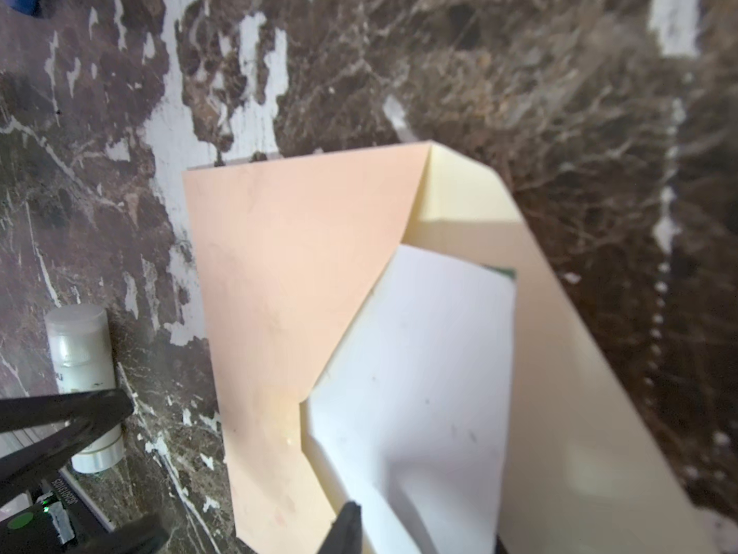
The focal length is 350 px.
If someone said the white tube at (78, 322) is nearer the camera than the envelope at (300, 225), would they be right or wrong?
wrong
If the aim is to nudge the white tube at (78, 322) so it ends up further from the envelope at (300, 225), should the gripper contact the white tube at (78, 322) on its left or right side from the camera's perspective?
right
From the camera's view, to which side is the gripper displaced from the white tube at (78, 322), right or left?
right
